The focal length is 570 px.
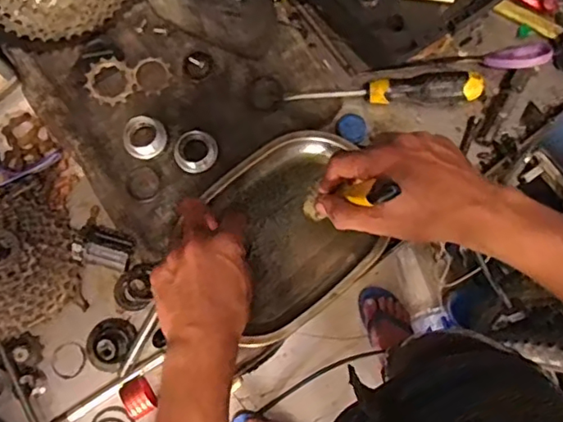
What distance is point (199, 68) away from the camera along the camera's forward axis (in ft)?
1.956

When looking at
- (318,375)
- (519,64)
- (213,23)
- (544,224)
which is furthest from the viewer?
(318,375)

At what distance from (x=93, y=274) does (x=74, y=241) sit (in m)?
0.050

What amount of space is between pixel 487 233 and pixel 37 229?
1.311ft

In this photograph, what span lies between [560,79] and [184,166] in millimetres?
404

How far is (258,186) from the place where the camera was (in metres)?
0.572

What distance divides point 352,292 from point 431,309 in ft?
0.617

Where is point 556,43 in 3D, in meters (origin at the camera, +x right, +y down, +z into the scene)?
(0.290, -0.176, 0.599)

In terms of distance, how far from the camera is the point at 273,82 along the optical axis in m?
0.589

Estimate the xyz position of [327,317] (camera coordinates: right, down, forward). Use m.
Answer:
(0.113, 0.261, 1.398)

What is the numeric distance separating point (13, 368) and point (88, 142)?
0.742ft

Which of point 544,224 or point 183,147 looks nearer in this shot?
point 544,224

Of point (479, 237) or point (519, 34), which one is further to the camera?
point (519, 34)

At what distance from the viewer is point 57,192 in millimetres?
571

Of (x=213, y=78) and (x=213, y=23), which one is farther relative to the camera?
(x=213, y=78)

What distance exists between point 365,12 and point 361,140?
0.405ft

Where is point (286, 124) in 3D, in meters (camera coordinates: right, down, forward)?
(0.005, -0.090, 0.591)

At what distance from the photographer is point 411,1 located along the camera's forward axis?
53.8cm

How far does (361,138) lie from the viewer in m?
0.579

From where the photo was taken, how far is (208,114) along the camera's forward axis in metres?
0.587

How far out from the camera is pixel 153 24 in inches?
23.99

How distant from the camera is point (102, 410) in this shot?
538mm

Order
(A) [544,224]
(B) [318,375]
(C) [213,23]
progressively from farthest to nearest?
1. (B) [318,375]
2. (C) [213,23]
3. (A) [544,224]
